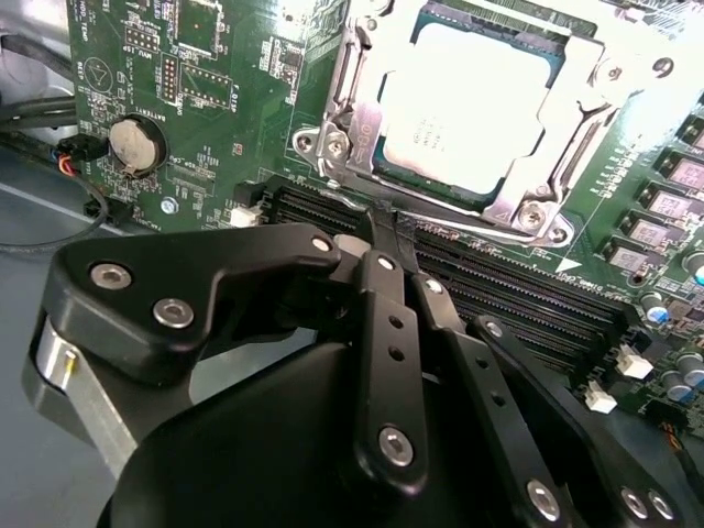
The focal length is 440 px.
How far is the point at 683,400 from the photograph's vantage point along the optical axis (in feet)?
0.555

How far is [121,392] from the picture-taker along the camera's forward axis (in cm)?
6.5

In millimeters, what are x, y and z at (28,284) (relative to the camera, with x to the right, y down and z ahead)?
(-116, 8, 155)

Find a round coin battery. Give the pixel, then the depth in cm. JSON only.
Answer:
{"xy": [135, 142], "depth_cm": 16.7}

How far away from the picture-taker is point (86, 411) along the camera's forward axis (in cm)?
6.8

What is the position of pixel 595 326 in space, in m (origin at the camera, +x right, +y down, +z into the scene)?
(0.090, 0.024, 0.158)

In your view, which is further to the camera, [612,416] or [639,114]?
[612,416]

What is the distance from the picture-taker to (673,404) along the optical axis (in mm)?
173

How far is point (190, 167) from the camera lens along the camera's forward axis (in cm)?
17.4

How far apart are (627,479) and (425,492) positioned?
0.043 m

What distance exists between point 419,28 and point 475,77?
0.021m

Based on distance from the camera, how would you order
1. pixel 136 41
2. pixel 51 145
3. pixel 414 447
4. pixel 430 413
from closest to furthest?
pixel 414 447 < pixel 430 413 < pixel 136 41 < pixel 51 145

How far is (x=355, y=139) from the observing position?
144mm

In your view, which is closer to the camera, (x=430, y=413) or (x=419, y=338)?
(x=430, y=413)

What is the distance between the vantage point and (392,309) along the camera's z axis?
0.097m

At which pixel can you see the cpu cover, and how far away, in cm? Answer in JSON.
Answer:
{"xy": [550, 182], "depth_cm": 13.7}

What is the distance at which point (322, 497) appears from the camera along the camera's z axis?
59 mm

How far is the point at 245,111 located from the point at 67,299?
10.8 centimetres

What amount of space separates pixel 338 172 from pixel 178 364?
0.337 feet
